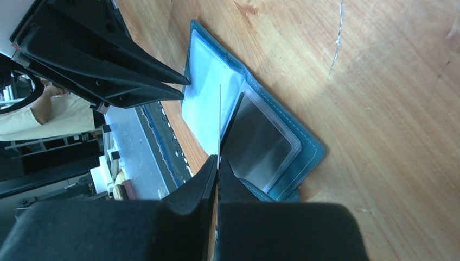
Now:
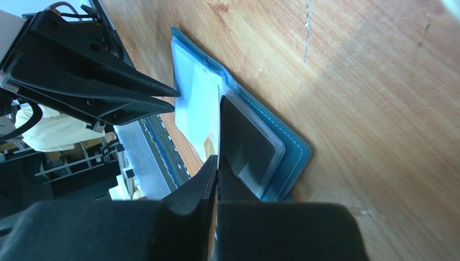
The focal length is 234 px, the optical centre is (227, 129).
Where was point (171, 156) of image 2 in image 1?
[168, 143]
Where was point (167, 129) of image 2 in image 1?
[167, 116]
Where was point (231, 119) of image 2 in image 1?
[247, 115]
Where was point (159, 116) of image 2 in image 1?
[159, 102]
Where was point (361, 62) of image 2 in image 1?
[383, 83]
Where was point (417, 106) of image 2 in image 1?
[428, 126]
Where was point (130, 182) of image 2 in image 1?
[114, 164]
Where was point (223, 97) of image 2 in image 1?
[242, 93]
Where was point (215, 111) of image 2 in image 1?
[229, 104]
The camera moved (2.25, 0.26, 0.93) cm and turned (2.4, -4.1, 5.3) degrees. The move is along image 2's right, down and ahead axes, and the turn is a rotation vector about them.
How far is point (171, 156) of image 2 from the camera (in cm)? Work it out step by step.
In image 1: (168, 143)
Lens distortion: small
Without the rotation = (168, 143) rotated by (-2.4, 4.1, -5.3) degrees = (187, 157)
Shift in x = 187 - 171 = 16 px
Pixels from centre = 187 - 227 = -40 px
Depth = (focal length * move right - pixels from centre * move ahead) / shift = (234 * 2.25 - (-40) * 0.93) / 16 = (526.5 - (-37.2)) / 16 = 563.7 / 16 = 35.2 cm
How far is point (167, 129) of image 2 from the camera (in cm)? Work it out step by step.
In image 1: (167, 116)
Lens distortion: small
Without the rotation = (167, 116) rotated by (-2.4, 4.1, -5.3) degrees = (184, 131)
Shift in x = 184 - 167 = 17 px
Pixels from centre = 184 - 227 = -43 px
Depth = (focal length * move right - pixels from centre * move ahead) / shift = (234 * 2.25 - (-43) * 0.93) / 17 = (526.5 - (-39.99)) / 17 = 566.49 / 17 = 33.3 cm
